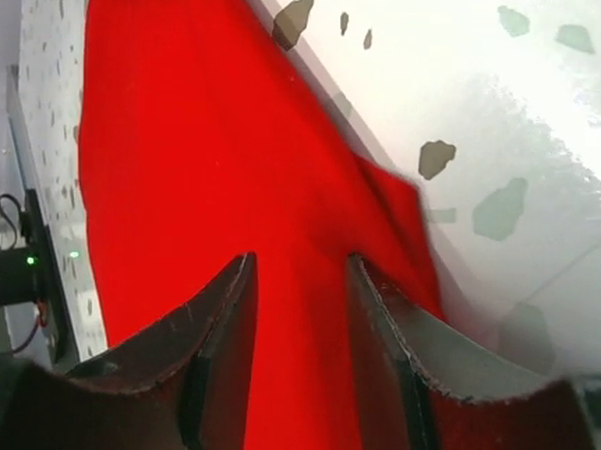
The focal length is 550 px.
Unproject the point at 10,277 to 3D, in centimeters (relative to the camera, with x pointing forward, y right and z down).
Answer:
(57.9, -30.5, 5.5)

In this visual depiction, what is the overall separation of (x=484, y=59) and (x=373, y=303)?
0.057 m

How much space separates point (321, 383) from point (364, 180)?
2.44 inches

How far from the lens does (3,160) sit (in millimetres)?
848

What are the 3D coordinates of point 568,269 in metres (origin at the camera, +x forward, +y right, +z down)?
(0.106, 0.052, 0.009)

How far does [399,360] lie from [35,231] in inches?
24.69

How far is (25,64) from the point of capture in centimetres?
62.7

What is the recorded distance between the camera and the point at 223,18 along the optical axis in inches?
7.48

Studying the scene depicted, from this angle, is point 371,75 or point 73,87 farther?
point 73,87

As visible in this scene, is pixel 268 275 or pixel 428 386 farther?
pixel 268 275

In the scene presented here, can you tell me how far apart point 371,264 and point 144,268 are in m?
0.171

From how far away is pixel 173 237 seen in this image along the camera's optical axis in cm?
24.5

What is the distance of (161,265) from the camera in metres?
0.258

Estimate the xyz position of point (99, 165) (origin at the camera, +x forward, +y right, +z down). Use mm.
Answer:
(327, -120, -36)

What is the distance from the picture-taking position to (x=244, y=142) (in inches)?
7.41

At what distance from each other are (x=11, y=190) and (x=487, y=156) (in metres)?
0.847

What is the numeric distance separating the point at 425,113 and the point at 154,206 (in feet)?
0.545

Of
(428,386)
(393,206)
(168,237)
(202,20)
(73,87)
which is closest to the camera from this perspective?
(428,386)

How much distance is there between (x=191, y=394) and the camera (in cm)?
7.0

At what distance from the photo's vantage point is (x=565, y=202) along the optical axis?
0.104 meters

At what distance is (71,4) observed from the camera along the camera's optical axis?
41.2cm

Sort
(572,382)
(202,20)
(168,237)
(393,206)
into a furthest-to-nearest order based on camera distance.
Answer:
(168,237)
(202,20)
(393,206)
(572,382)
